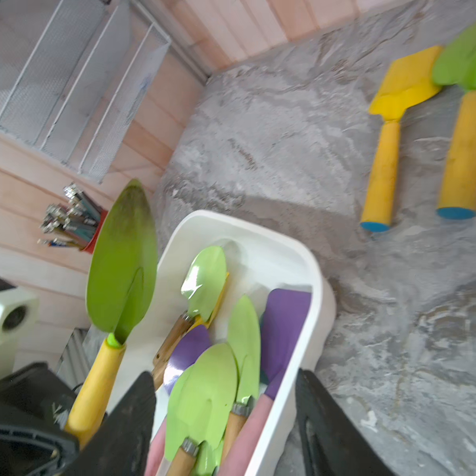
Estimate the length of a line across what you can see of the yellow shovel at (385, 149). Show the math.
Real size ~ 18.7 cm
Opposite edges: (361, 217), (422, 51)
Size in the image = sqrt((422 - 361)**2 + (217 - 51)**2) = 177 px
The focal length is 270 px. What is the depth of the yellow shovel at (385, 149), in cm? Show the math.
Distance from the camera = focal length * real size / size in the image = 270 * 18.7 / 177 = 28.5 cm
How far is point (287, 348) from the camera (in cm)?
27.1
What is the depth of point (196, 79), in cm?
72.6
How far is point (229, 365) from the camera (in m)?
0.32
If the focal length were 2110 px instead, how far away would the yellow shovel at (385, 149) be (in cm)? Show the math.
Distance from the camera = focal length * real size / size in the image = 2110 * 18.7 / 177 = 222.9 cm
